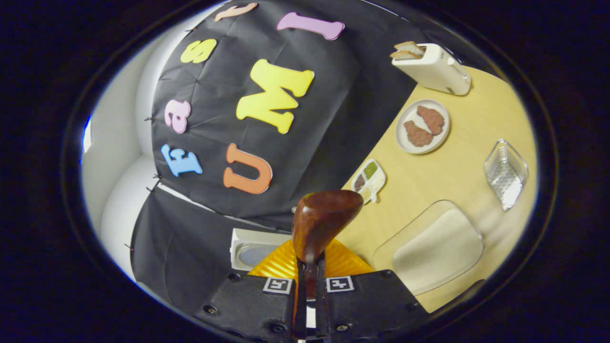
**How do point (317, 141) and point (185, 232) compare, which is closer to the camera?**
Point (317, 141).

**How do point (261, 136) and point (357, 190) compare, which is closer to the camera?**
Point (357, 190).

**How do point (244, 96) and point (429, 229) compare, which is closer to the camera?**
Point (429, 229).

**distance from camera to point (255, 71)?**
52.4 centimeters.

